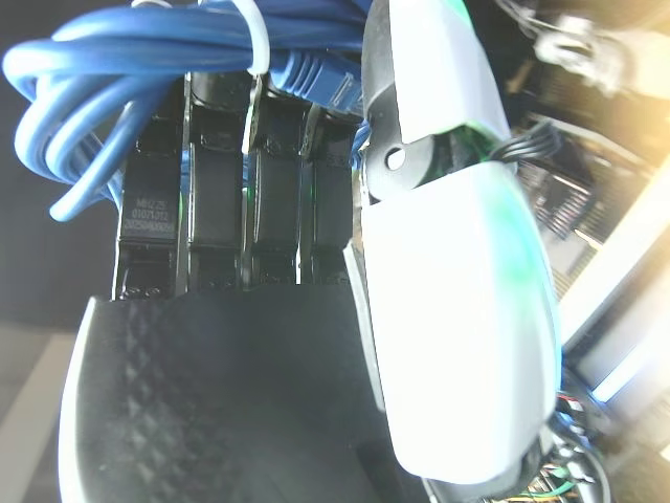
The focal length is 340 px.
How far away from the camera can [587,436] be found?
0.325 m

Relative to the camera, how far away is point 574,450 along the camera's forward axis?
0.266 m
